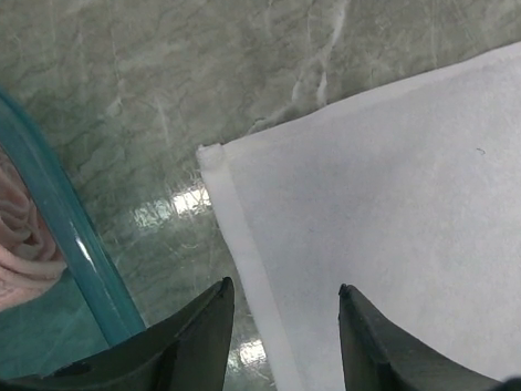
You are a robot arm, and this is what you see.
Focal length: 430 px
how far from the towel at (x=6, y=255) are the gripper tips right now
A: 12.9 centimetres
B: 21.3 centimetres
A
